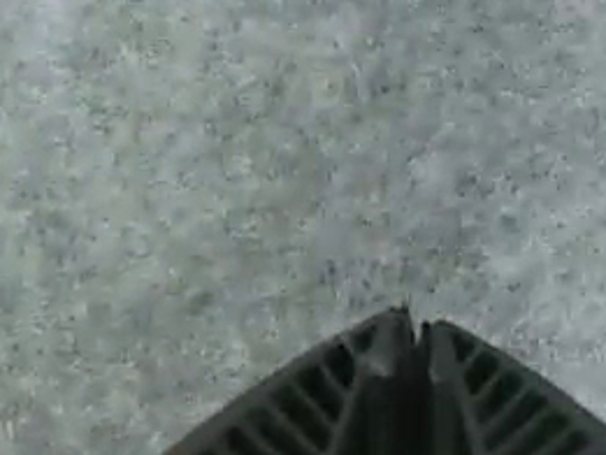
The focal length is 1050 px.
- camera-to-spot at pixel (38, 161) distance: 8.2 inches
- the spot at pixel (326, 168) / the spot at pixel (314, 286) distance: 0.9 inches
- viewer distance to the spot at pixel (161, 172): 8.3 inches
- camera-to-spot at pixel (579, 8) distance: 8.6 inches
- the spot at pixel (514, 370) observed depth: 4.7 inches
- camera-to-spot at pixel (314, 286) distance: 8.2 inches
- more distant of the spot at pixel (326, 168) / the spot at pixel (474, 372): the spot at pixel (326, 168)
